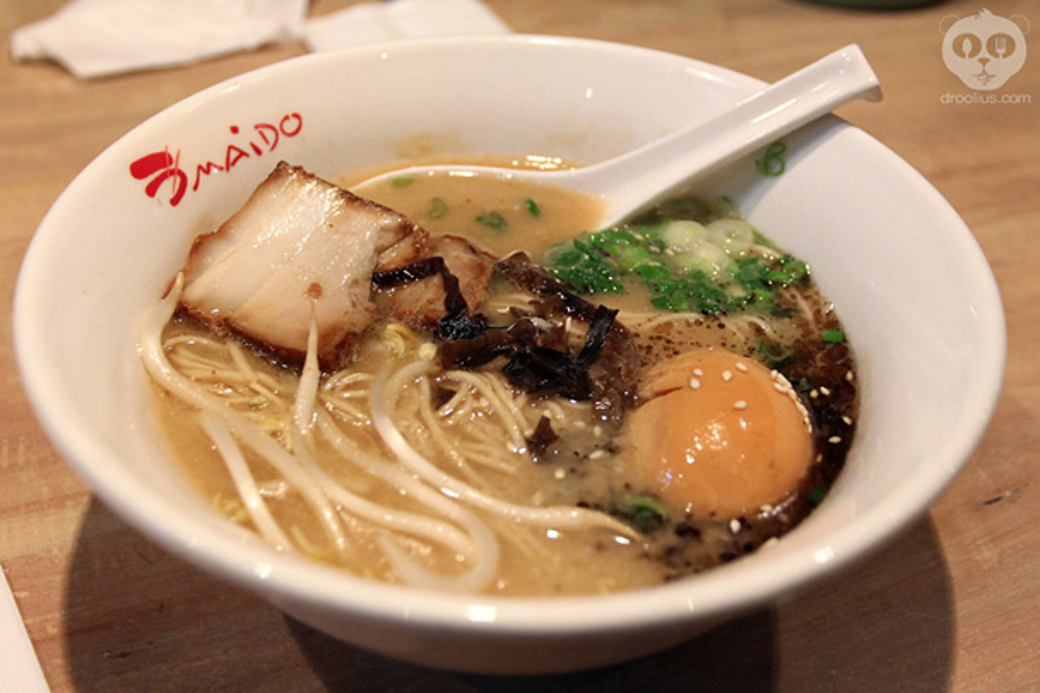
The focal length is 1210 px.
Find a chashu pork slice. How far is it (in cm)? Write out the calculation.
Position in the image: (296, 264)
Edges: (182, 302), (421, 228)
Size in pixels = √((421 - 182)² + (302 - 228)²) = 250 px
True size ≈ 5.8 cm
Distance from the camera = focal length × true size / size in pixels = 1210 × 5.8 / 250 = 28.1 cm
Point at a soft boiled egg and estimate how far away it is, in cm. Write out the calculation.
Position in the image: (719, 433)
Edges: (635, 409), (811, 462)
Size in pixels = √((811 - 635)² + (462 - 409)²) = 184 px
True size ≈ 3.8 cm
Distance from the camera = focal length × true size / size in pixels = 1210 × 3.8 / 184 = 25.0 cm
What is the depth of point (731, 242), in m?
0.318
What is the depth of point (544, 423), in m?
0.259
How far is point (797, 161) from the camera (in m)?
0.308
